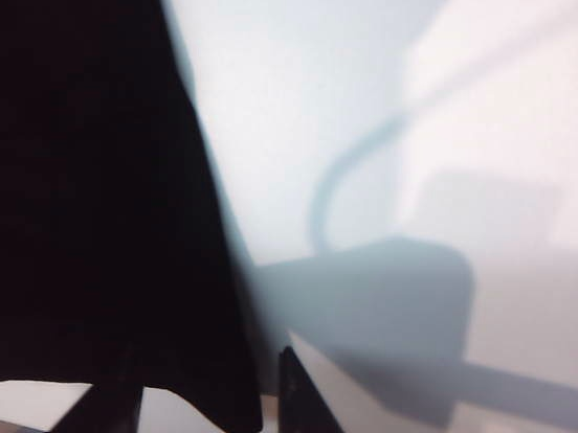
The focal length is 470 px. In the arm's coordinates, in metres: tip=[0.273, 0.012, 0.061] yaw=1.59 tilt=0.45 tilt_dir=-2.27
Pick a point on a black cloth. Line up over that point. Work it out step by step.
Black cloth: pixel (73, 259)
Where the gripper would land: (271, 288)
Offset right in the picture ~ -0.064 m
Offset up in the picture ~ -0.002 m
Picture right, in the arm's axes = (cos(yaw), sin(yaw)) = (cos(1.59), sin(1.59)) = (-0.019, 1.000)
Picture up, in the arm's axes = (-sin(yaw), cos(yaw)) = (-1.000, -0.019)
Move = offset right * picture right + offset up * picture up = -0.064 * (-0.019, 1.000) + (-0.002) * (-1.000, -0.019) = (0.003, -0.064) m
New position = tip + move = (0.273, 0.012) + (0.003, -0.064) = (0.276, -0.052) m
Length of the move = sqrt(0.003**2 + (-0.064)**2) = 0.064 m
Lined up to begin with (within 0.02 m)? 0.064 >= 0.02, so no
